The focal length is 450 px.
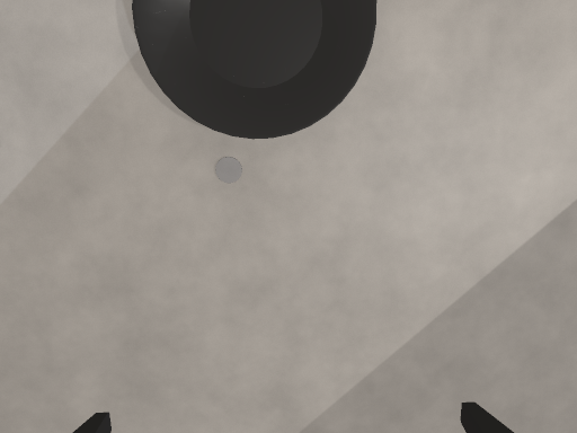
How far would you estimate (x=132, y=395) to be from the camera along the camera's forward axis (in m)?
0.463

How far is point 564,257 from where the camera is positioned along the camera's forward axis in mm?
441

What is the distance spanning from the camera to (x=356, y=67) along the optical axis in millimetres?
367

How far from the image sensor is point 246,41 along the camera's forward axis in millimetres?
372

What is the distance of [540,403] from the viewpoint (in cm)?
48.7

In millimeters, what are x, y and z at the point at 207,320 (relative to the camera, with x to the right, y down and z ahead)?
(-79, 102, 443)

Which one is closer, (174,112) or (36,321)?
(174,112)

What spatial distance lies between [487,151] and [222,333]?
30.4 cm

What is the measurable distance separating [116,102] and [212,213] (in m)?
0.125

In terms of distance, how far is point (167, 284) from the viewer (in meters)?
0.431

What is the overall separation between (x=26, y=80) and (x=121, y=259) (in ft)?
0.565

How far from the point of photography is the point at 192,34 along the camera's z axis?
0.368 meters

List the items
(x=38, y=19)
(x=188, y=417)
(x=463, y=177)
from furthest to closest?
(x=188, y=417) → (x=463, y=177) → (x=38, y=19)

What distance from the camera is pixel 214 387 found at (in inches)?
18.28

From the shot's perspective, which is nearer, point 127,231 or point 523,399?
point 127,231

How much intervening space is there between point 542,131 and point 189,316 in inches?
14.59

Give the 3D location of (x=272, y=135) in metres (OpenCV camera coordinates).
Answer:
(-0.014, -0.068, 0.378)

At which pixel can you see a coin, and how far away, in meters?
[229,169], 0.402 meters

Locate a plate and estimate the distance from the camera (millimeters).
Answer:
(255, 59), 376 millimeters
